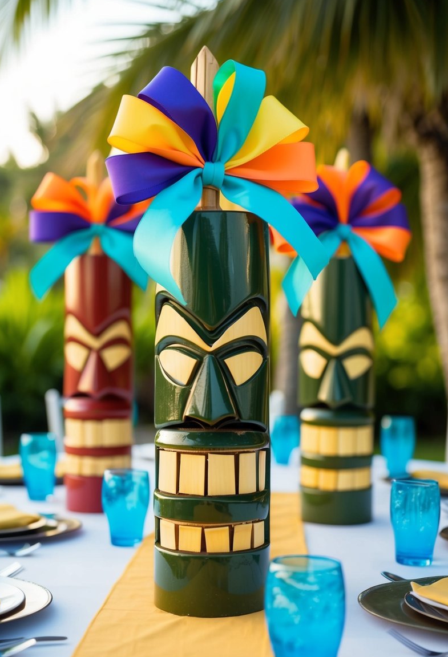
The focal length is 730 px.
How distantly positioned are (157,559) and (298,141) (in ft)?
2.22

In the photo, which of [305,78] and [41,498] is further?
[305,78]

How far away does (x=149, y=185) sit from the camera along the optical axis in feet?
3.52

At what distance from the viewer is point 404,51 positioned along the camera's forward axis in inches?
138

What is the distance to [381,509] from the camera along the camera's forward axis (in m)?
1.73

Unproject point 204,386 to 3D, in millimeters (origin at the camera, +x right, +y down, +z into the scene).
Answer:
(-29, 83, 1037)

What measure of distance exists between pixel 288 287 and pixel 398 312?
23.5ft

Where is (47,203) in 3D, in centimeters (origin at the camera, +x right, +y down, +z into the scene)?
(-43, -30, 176)

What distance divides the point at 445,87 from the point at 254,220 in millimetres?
2875

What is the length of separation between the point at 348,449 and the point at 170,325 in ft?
2.28

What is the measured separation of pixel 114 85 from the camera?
4346mm

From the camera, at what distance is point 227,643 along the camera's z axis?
895 millimetres

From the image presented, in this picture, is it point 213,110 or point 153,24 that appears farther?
point 153,24

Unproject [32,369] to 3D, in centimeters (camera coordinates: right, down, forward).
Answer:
(-181, 39, 687)

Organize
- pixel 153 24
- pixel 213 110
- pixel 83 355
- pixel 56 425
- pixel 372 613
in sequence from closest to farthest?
pixel 372 613
pixel 213 110
pixel 83 355
pixel 56 425
pixel 153 24

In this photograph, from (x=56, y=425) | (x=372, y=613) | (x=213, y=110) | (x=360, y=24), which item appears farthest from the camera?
(x=360, y=24)

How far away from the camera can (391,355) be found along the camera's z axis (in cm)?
823

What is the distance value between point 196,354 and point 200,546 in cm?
27

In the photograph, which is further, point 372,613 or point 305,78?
point 305,78

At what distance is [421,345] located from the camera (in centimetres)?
824

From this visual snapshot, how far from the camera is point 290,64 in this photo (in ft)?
11.8

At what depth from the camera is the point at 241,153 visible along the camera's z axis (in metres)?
1.11

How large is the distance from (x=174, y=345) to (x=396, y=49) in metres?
2.90
